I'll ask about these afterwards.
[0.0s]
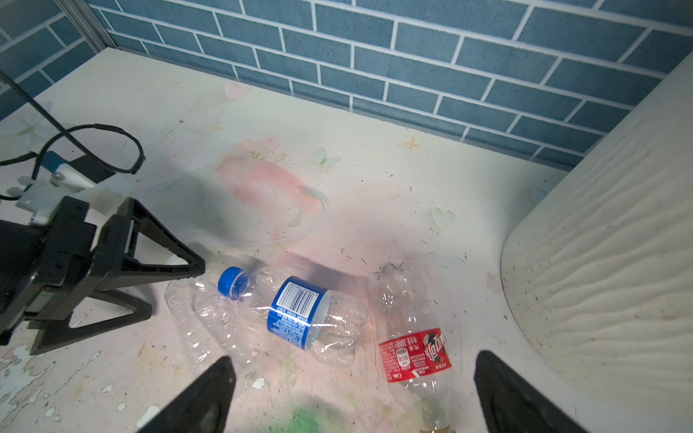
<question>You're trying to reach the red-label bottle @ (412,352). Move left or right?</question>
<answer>right</answer>
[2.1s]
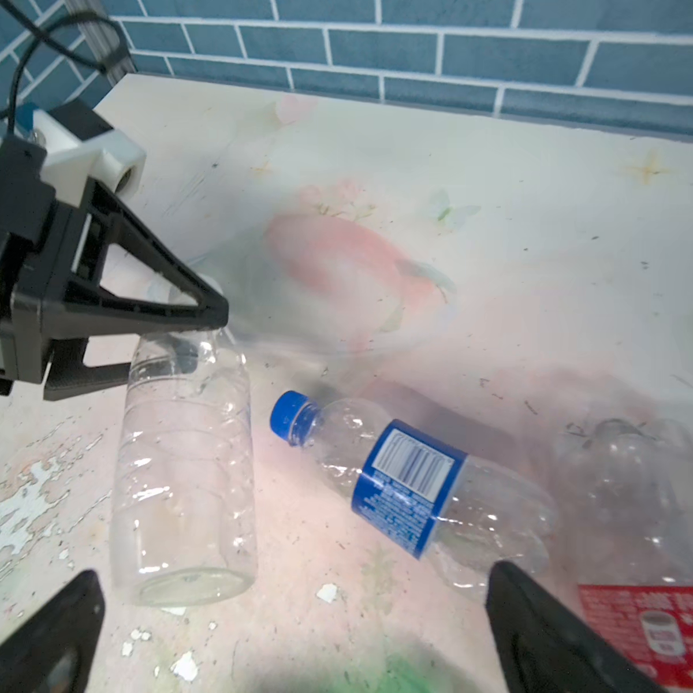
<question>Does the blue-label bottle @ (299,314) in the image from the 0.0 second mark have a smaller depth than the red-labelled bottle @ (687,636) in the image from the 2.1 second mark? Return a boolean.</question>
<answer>false</answer>
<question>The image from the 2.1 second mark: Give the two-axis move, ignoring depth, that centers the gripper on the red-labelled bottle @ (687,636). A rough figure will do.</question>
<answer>right: 0.15 metres, down: 0.06 metres</answer>
